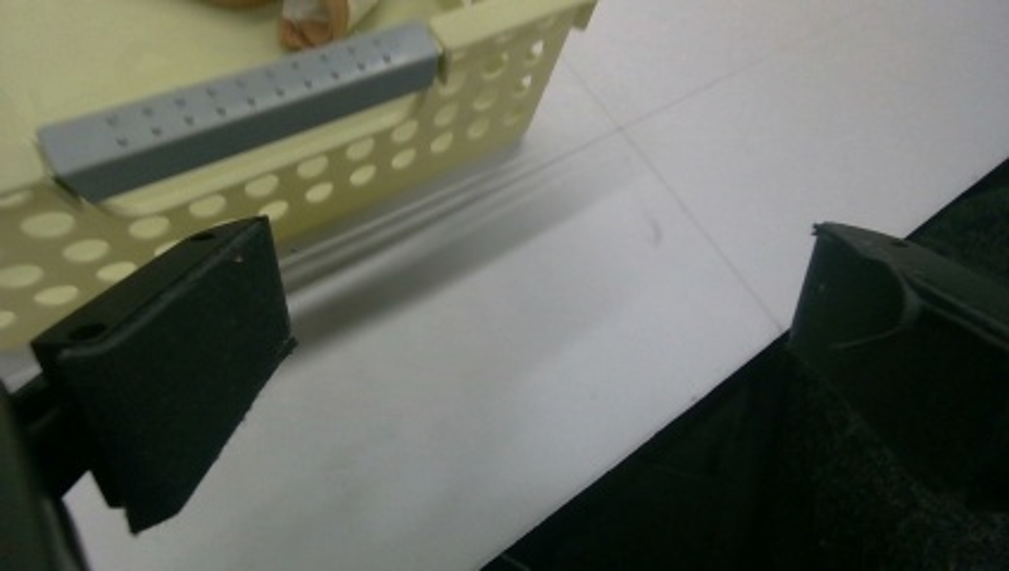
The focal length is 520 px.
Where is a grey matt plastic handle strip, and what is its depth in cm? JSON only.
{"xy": [239, 108], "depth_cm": 10.0}
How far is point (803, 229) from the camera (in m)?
0.223
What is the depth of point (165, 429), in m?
0.062
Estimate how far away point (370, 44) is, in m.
0.111
